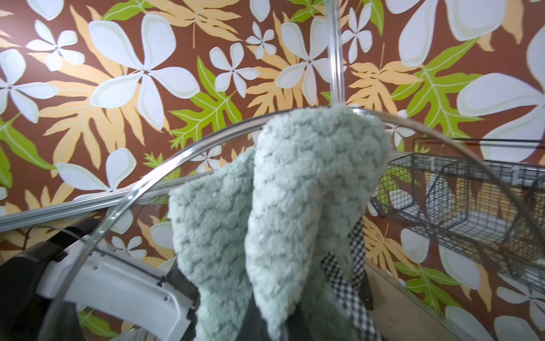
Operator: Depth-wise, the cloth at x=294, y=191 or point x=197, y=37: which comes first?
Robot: The cloth at x=294, y=191
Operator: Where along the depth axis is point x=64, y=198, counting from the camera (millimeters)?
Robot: ~485mm
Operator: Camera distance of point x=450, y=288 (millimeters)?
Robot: ~491mm
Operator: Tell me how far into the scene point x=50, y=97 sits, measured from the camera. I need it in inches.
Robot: ~17.6in
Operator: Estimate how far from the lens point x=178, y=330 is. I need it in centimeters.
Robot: ~25.2cm
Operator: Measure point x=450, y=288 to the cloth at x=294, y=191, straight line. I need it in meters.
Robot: ~0.681m
